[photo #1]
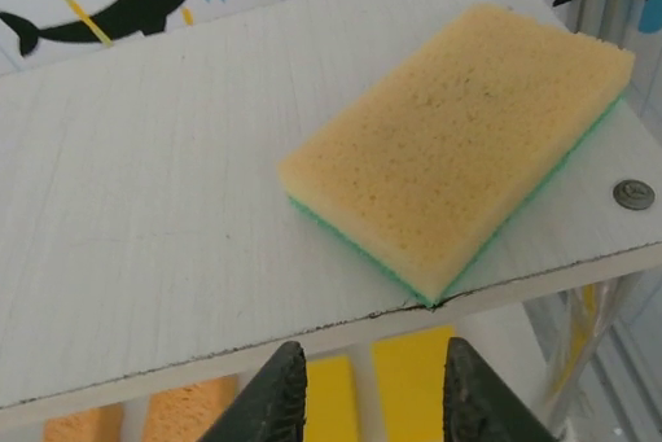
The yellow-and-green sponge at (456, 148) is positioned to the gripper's right.
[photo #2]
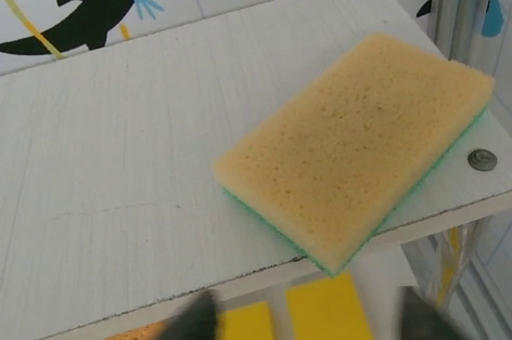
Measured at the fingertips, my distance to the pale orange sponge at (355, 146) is 94 millimetres.
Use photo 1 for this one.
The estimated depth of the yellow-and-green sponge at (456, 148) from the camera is 164 millimetres.
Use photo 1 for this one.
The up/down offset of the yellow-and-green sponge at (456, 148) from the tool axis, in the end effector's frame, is 10 millimetres up.
